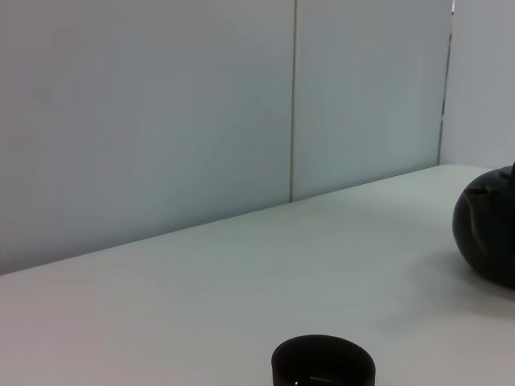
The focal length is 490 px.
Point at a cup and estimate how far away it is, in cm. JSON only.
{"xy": [322, 364], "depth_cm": 27.3}
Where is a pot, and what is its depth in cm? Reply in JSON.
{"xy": [490, 233], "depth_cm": 36.1}
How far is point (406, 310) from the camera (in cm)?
36.1
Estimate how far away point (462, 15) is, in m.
0.854
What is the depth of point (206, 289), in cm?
39.9
